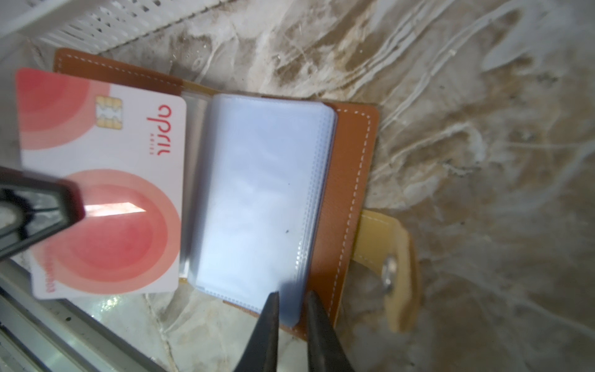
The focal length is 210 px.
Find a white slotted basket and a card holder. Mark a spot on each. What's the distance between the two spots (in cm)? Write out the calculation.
White slotted basket: at (90, 26), depth ~ 11.9 cm
Card holder: at (267, 142), depth ~ 9.7 cm
Difference across the image ~ 12.3 cm
Depth difference = 11.9 - 9.7 = 2.2 cm
Distance = sqrt(difference across the image**2 + depth difference**2) = sqrt(12.3**2 + 2.2**2) = 12.5 cm
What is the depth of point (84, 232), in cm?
8.8
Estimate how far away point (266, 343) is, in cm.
6.5
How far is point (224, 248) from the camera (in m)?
0.10
